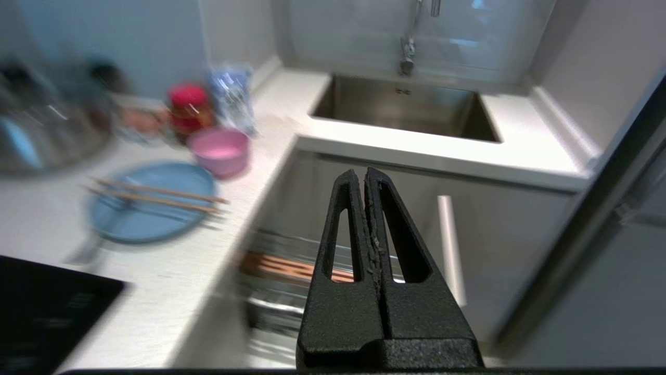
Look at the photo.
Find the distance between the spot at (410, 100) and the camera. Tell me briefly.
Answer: The camera is separated from the spot at (410, 100) by 1.186 metres.
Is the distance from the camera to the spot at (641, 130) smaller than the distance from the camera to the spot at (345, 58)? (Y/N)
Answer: Y.
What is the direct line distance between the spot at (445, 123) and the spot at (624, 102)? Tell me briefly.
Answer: The distance of the spot at (445, 123) from the spot at (624, 102) is about 0.573 metres.
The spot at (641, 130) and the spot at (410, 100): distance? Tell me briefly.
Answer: Taking depth into account, the spot at (641, 130) and the spot at (410, 100) are 0.657 metres apart.
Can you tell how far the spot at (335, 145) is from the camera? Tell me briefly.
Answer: The spot at (335, 145) lies at roughly 0.795 metres from the camera.
